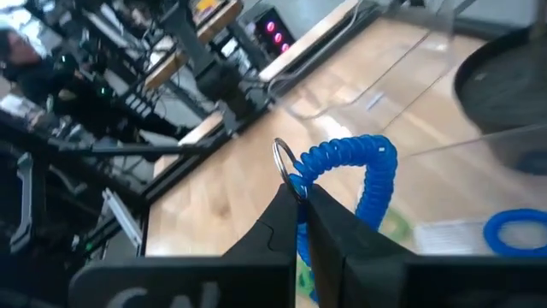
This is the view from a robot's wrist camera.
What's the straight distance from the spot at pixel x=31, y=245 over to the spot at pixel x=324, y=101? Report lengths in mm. approx. 805 mm
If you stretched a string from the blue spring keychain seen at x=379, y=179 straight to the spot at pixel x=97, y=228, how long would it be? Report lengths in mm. approx. 903 mm
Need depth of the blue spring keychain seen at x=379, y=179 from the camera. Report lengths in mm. approx. 109 mm
